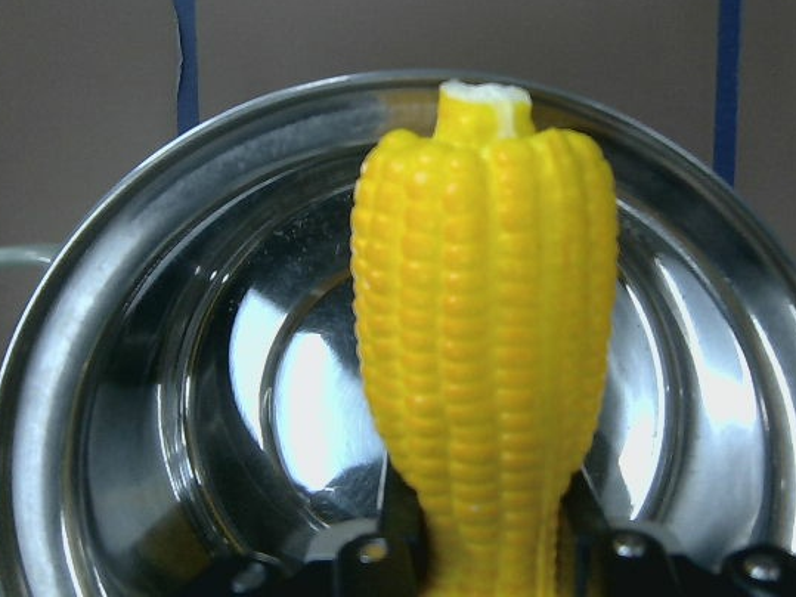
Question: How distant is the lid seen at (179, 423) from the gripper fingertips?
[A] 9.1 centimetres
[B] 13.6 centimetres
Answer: [B]

